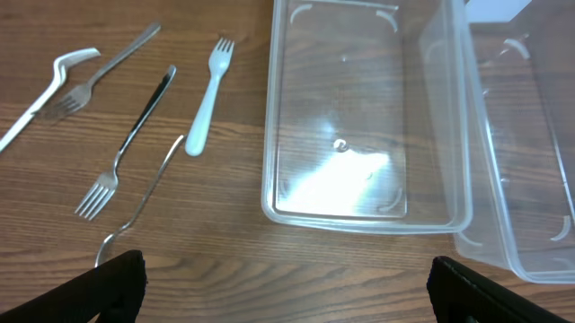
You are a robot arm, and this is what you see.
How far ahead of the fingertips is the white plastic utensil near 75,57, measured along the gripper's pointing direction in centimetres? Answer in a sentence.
Along the tool axis, the white plastic utensil near 75,57 sits beyond the tool tip by 30.5 centimetres.
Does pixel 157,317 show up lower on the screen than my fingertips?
Yes.
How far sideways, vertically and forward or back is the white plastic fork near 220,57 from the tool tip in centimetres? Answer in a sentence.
I can touch the white plastic fork near 220,57 with my fingertips by moving 8.6 centimetres left, 2.9 centimetres up and 31.7 centimetres forward.
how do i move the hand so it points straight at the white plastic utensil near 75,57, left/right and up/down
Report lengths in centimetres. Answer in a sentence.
In the wrist camera view, aligning the jaws with the white plastic utensil near 75,57 takes a move of 26.4 centimetres left and 3.2 centimetres up.
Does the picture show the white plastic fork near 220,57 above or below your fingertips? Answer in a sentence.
In the picture, the white plastic fork near 220,57 is above the fingertips.
